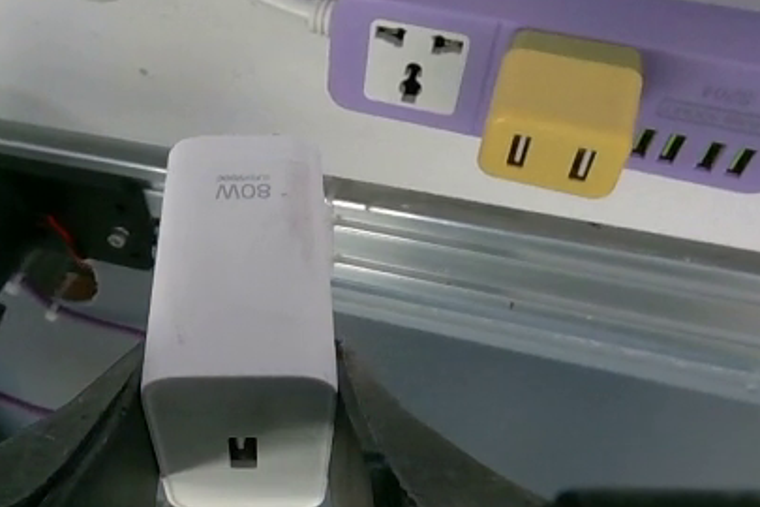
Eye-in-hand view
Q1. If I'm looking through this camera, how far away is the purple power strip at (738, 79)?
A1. 8.8 in

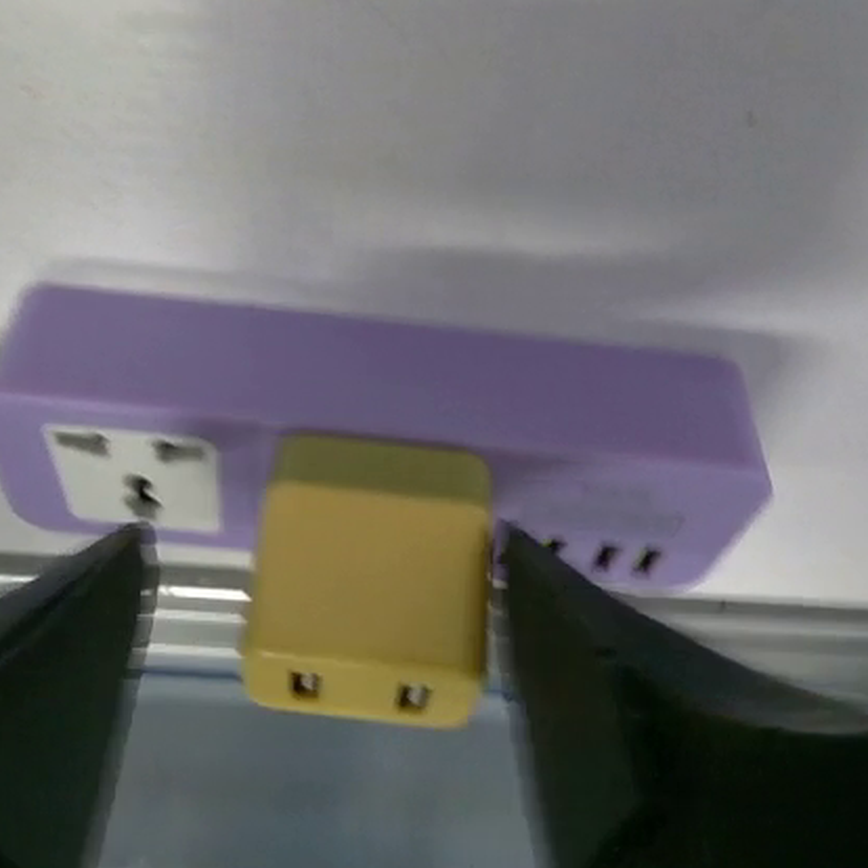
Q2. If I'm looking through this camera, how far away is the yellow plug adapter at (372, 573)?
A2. 5.4 in

